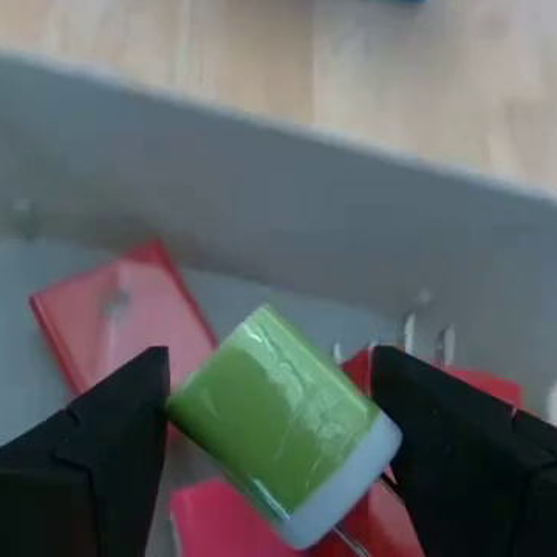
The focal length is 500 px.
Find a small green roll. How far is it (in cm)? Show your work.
Position in the image: (276, 416)
Edge pixels: (210, 358), (358, 499)
Span in pixels = √((358 - 210)² + (499 - 358)²) = 204 px
Real span ≈ 3.3 cm
Distance = focal length · real span / span in pixels = 500 · 3.3 / 204 = 8.1 cm
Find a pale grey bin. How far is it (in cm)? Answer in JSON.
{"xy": [187, 184], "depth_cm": 15.5}
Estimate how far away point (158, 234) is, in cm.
17.7
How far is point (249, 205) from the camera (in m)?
0.158
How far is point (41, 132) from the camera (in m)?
0.147
